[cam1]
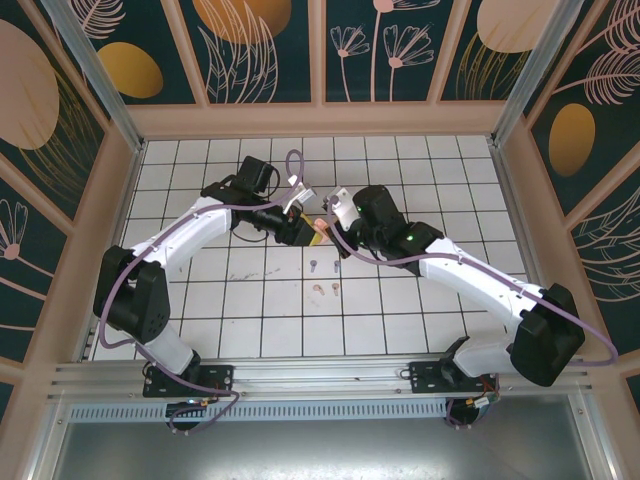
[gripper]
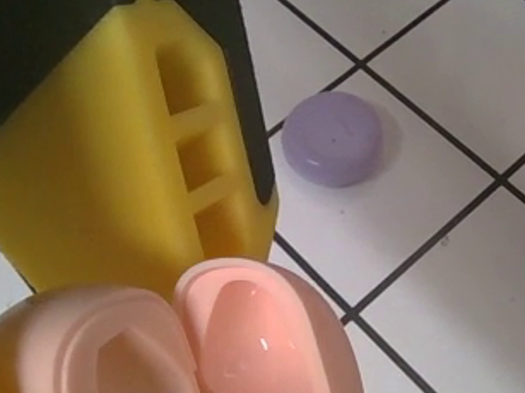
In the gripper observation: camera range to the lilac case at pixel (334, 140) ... 13 inches
